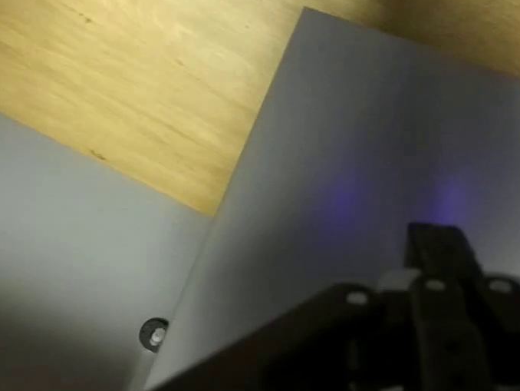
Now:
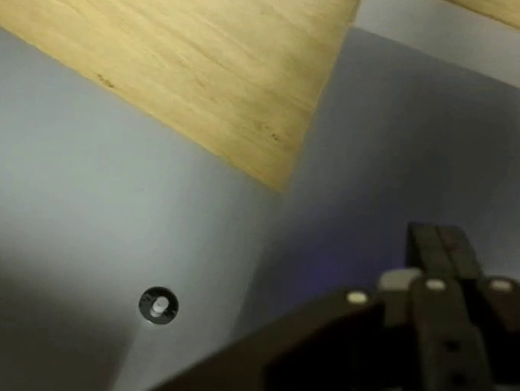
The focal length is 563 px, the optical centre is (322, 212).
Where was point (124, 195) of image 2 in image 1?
[121, 236]
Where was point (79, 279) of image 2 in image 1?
[83, 317]
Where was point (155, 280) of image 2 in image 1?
[150, 312]
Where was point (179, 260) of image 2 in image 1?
[171, 294]
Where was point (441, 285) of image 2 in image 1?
on the gripper
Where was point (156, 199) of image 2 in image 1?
[150, 237]
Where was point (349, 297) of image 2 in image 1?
on the gripper
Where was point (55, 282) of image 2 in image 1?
[62, 321]
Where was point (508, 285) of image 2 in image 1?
on the gripper
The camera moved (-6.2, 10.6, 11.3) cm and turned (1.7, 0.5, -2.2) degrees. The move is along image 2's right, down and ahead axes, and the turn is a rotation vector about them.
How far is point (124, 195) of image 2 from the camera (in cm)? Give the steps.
In image 1: (121, 236)
Lens distortion: small
With the camera's turn undone = (121, 236) rotated by (-1.7, -0.5, 2.2) degrees = (114, 245)
Parallax in y = 245 - 195 = 50 px
Pixels from centre = 245 - 212 = 33 px
Depth = (focal length * move down - pixels from centre * move ahead) / parallax = (563 * 10.6 - 33 * 11.3) / 50 = (5967.8 - 372.9) / 50 = 5594.9 / 50 = 111.9 cm
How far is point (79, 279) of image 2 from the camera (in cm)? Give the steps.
In image 1: (83, 317)
Lens distortion: small
With the camera's turn undone = (83, 317) rotated by (-1.7, -0.5, 2.2) degrees = (72, 325)
Parallax in y = 325 - 279 = 46 px
Pixels from centre = 325 - 212 = 113 px
Depth = (focal length * move down - pixels from centre * move ahead) / parallax = (563 * 10.6 - 113 * 11.3) / 46 = (5967.8 - 1276.9) / 46 = 4690.9 / 46 = 102.0 cm
